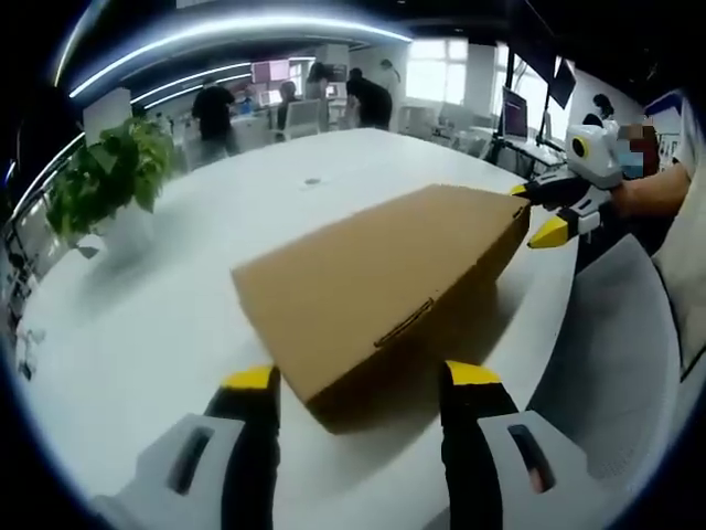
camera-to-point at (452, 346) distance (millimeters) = 234
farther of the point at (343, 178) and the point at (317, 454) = point at (343, 178)
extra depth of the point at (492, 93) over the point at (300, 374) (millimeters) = 2989
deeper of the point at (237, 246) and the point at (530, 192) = point at (237, 246)
